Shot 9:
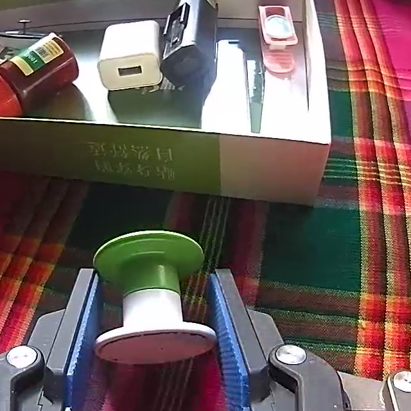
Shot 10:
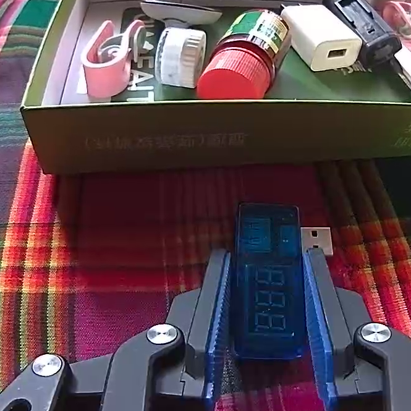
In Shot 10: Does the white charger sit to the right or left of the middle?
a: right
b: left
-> a: right
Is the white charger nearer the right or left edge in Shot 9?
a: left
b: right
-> a: left
